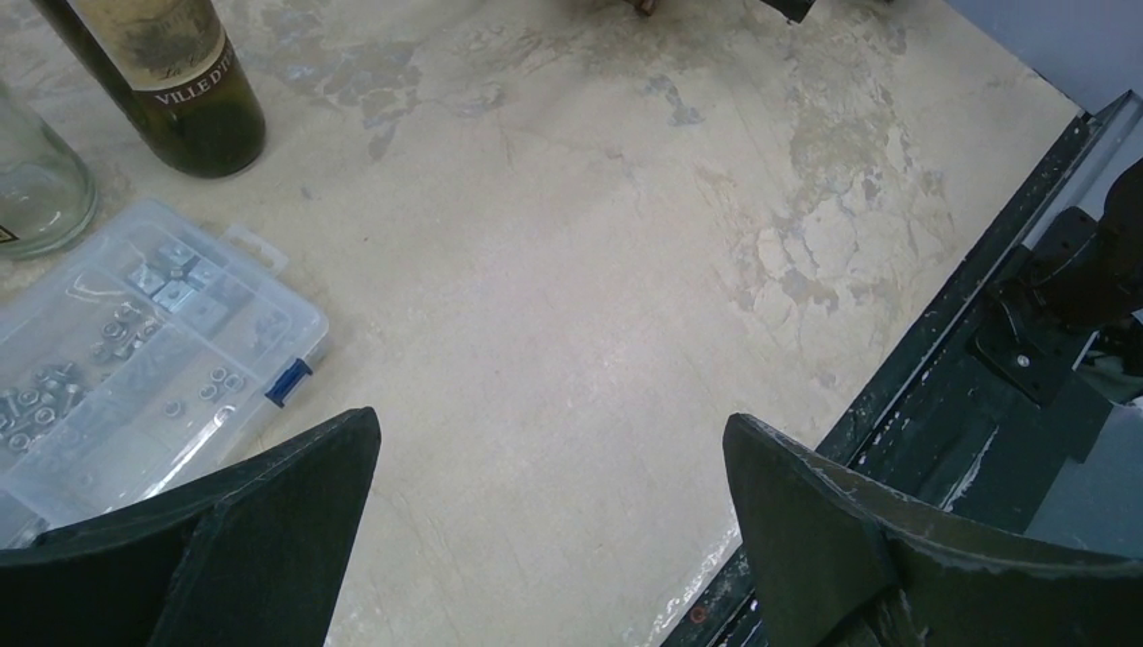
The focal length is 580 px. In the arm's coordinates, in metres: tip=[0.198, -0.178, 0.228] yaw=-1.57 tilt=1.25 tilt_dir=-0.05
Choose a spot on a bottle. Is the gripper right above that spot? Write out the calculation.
Bottle: at (152, 47)
Where the gripper would land: (510, 511)
Gap right in the image ≈ -0.199 m
Gap up in the image ≈ 0.209 m
Image right, in the arm's axes = (cos(yaw), sin(yaw)) = (cos(-1.57), sin(-1.57)) = (0.001, -1.000)
Image up, in the arm's axes = (-sin(yaw), cos(yaw)) = (1.000, 0.001)
Move = gap right × image right + gap up × image up = -0.199 × (0.001, -1.000) + 0.209 × (1.000, 0.001) = (0.209, 0.199) m
New position = tip + move = (0.198, -0.178) + (0.209, 0.199) = (0.407, 0.021) m
Length of the move = √(0.209² + 0.199²) = 0.289 m
Lined up (within 0.02 m)? 0.289 ≥ 0.02, so no
